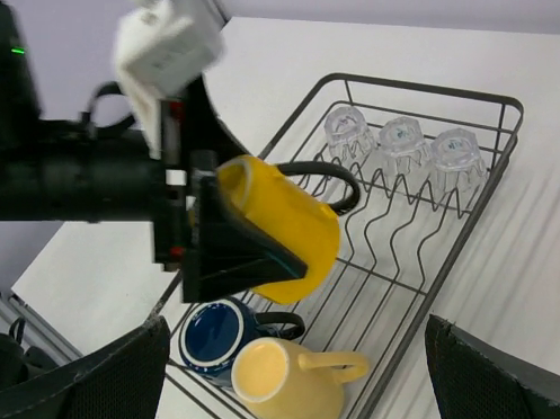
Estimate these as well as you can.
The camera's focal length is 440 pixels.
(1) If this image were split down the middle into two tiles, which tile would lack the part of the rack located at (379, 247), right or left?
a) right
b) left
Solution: b
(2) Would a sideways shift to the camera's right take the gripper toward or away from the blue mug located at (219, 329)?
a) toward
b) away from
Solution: b
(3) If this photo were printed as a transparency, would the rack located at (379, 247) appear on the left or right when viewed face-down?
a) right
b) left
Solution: b
